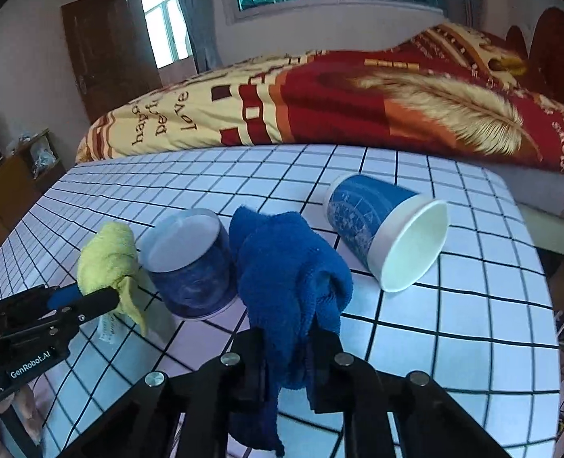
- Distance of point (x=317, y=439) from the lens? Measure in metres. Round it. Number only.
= 0.10
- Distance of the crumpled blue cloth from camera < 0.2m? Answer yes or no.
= Yes.
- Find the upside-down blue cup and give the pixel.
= (x=190, y=268)
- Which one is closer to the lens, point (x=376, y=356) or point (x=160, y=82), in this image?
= point (x=376, y=356)
